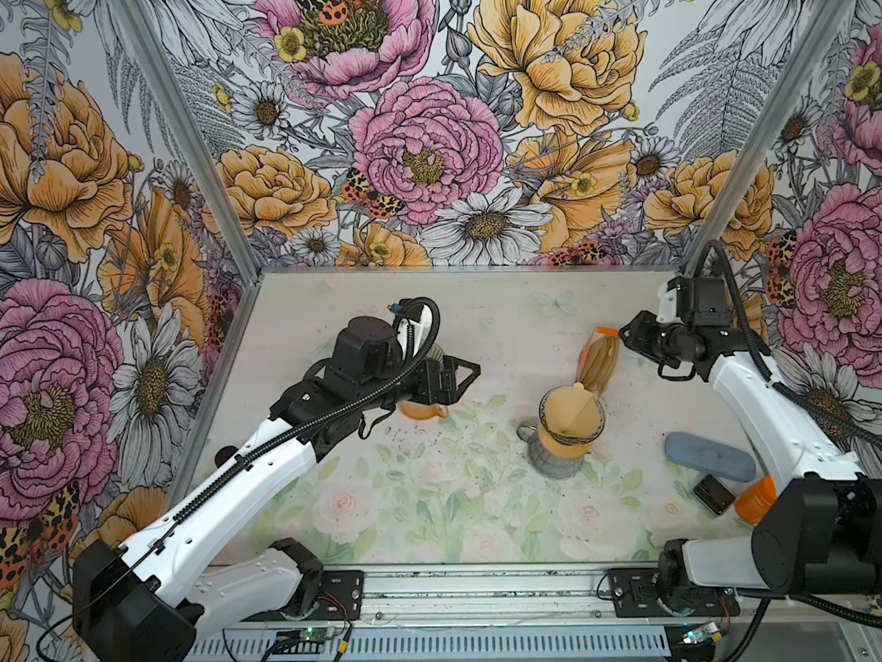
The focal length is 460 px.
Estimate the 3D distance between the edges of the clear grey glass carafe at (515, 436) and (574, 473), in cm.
12.7
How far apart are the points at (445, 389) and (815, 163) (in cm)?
81.8
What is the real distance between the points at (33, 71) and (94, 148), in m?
0.127
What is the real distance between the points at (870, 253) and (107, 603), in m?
1.111
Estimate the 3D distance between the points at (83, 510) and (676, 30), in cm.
128.4
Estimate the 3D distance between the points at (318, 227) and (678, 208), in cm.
91.0
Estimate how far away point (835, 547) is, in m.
0.437
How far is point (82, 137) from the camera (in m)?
0.709
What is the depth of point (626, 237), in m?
1.219
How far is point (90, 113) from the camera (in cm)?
72.8
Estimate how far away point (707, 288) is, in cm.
65.2
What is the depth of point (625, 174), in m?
1.078
